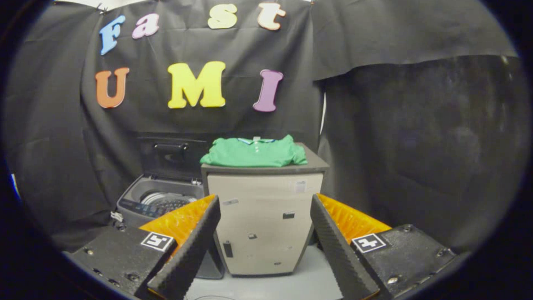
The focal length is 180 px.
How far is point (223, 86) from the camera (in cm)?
102.2
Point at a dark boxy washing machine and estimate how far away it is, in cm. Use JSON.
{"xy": [167, 187], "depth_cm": 70.2}
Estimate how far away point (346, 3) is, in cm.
61.5
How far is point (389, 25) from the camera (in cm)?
42.3
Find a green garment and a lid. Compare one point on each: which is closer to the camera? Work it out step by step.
Green garment: pixel (236, 152), depth: about 58.6 cm
Lid: pixel (172, 154), depth: about 74.5 cm
Compare the depths: 58.6 < 74.5
Answer: green garment
